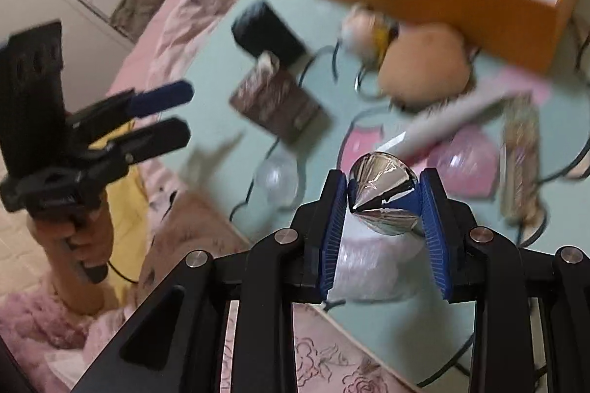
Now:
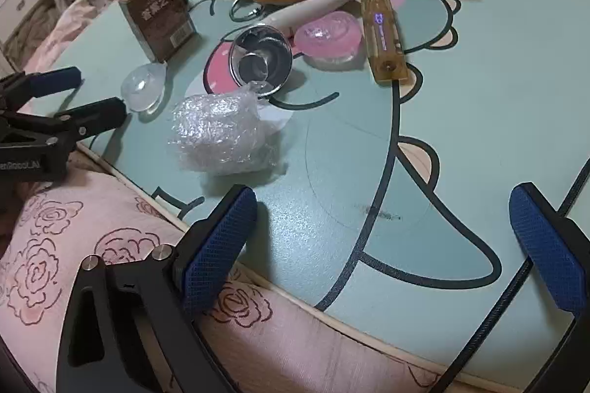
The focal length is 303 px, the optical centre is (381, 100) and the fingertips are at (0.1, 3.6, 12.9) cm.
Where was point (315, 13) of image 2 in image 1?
[449, 129]
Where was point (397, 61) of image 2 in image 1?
[530, 202]
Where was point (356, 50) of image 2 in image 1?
[491, 187]
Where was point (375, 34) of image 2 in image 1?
[514, 178]
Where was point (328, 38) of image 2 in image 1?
[463, 168]
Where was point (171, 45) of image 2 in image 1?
[296, 129]
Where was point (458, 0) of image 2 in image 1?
out of view
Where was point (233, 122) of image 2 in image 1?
[373, 274]
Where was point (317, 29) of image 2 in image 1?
[451, 155]
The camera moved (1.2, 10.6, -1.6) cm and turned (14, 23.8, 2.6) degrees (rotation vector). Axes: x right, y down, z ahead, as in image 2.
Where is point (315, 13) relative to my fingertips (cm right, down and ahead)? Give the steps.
Match in image 1: (449, 129)
Lens distortion: small
Without the rotation = (449, 129) rotated by (-14, -23.8, -2.6) degrees = (324, 207)
Disparity in y = 207 - 13 = 194 px
Pixels from centre = 207 - 100 = 107 px
Depth = (focal length · move down - pixels from centre · move ahead) / disparity = (303 · 10.6 - 107 · (-1.6)) / 194 = (3211.8 - (-171.2)) / 194 = 3383 / 194 = 17.4 cm
Right of the camera ≈ -4.0 cm
Down from the camera ≈ -5.2 cm
Offset = (right, down, depth) - fingertips = (-4.0, -5.2, 17.4) - (0.1, 3.6, 12.9) = (-4.1, -8.8, 4.5) cm
Would the fingertips close on that exact spot? no
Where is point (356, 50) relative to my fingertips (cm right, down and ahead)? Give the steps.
Match in image 1: (491, 187)
Lens distortion: small
Without the rotation = (491, 187) rotated by (-14, -23.8, -2.6) degrees = (370, 264)
Disparity in y = 264 - 50 = 214 px
Pixels from centre = 264 - 100 = 164 px
Depth = (focal length · move down - pixels from centre · move ahead) / disparity = (303 · 10.6 - 164 · (-1.6)) / 214 = (3211.8 - (-262.4)) / 214 = 3474.2 / 214 = 16.2 cm
Right of the camera = (x - centre x) · depth / focal length = (356 - 381) · 16.2 / 303 = -1.3 cm
Down from the camera = (y - centre y) · depth / focal length = (50 - 100) · 16.2 / 303 = -2.7 cm
Offset = (right, down, depth) - fingertips = (-1.3, -2.7, 16.2) - (0.1, 3.6, 12.9) = (-1.4, -6.3, 3.3) cm
Would the fingertips close on that exact spot? no
